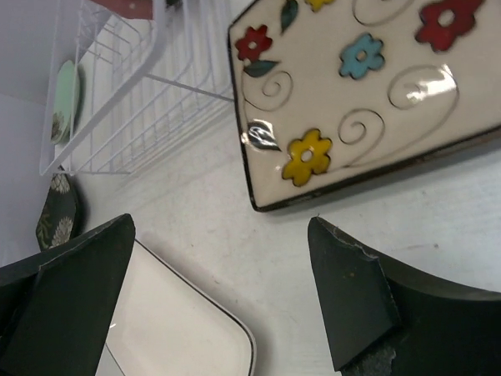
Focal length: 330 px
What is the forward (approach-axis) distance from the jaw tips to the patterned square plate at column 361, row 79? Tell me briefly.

Close to 137 millimeters.

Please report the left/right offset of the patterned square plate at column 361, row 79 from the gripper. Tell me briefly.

Just about 101 millimeters right.

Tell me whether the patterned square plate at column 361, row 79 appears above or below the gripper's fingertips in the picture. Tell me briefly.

In the picture, the patterned square plate at column 361, row 79 is above the gripper's fingertips.

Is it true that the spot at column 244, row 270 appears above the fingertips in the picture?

No.

